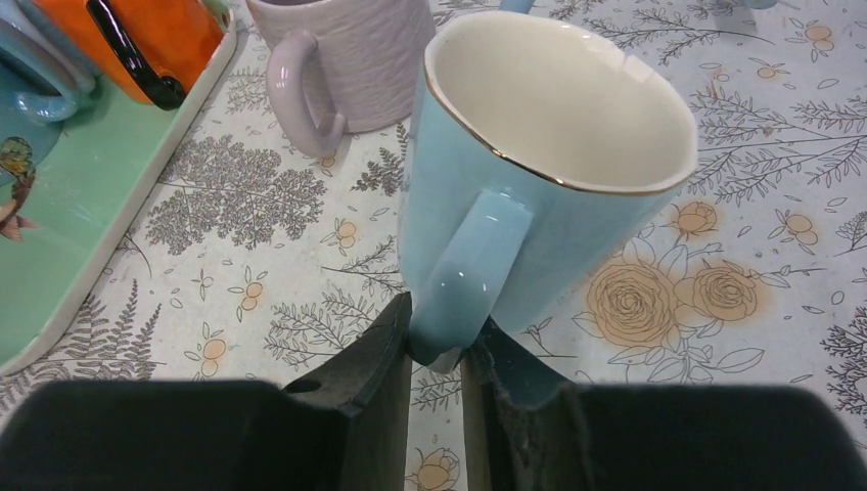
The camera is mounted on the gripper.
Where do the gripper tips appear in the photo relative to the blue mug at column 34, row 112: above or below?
below
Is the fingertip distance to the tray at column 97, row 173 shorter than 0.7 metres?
yep
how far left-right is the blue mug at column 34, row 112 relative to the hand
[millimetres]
left by 280 millimetres
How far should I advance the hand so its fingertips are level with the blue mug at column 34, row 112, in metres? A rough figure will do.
0.19 metres
